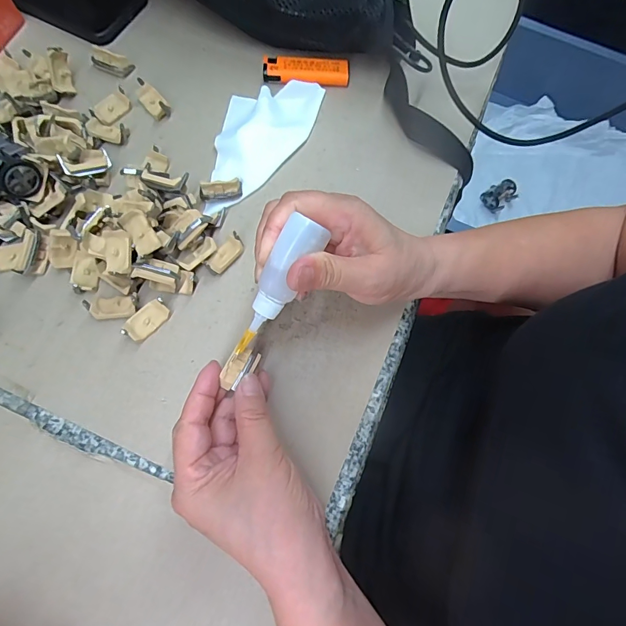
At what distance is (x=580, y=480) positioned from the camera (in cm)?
16.6

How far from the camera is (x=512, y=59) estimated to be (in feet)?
2.194

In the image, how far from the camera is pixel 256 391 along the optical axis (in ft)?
0.802

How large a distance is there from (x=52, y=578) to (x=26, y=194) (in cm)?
26.4

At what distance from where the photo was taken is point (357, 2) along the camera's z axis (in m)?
0.335

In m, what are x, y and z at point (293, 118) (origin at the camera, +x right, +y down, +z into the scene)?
(-0.017, -0.175, 0.358)

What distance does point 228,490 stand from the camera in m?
0.210

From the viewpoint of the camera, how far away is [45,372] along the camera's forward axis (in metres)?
0.282

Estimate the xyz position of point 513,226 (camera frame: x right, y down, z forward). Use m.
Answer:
(0.156, -0.067, 0.308)

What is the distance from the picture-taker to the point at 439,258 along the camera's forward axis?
269 mm

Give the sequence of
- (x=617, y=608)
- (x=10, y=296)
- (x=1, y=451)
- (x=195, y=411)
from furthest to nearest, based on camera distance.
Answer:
(x=10, y=296) > (x=1, y=451) > (x=195, y=411) > (x=617, y=608)

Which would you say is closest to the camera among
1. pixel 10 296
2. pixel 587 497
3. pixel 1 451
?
pixel 587 497

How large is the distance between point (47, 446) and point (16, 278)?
0.130m

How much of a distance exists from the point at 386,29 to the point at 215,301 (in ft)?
0.901

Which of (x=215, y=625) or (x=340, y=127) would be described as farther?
(x=340, y=127)

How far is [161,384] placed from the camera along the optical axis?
11.22 inches

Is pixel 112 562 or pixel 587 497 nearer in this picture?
pixel 587 497

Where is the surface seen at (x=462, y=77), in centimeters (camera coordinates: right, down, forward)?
(14.4, -22.6, 38.2)

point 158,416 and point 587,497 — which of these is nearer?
point 587,497

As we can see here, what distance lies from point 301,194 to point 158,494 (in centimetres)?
21.1

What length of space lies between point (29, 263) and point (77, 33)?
9.80 inches

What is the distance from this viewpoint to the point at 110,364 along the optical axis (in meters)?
0.286

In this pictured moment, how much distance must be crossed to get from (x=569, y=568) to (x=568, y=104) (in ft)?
2.605
